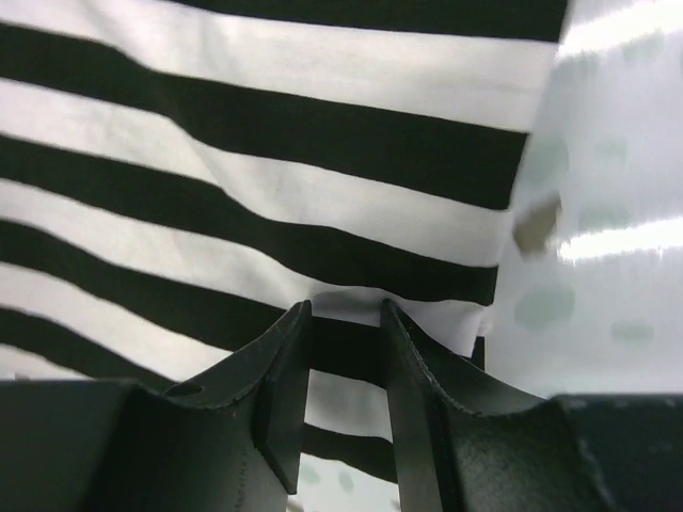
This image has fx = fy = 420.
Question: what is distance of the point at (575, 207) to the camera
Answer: 125 mm

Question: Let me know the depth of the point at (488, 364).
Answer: 148 mm

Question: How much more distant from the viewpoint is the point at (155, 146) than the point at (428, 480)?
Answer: 74 mm

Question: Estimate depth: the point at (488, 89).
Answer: 113 mm

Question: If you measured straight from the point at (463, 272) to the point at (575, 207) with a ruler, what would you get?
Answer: 38 mm

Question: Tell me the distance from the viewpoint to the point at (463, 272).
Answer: 128 mm

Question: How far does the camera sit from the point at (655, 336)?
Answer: 130 mm

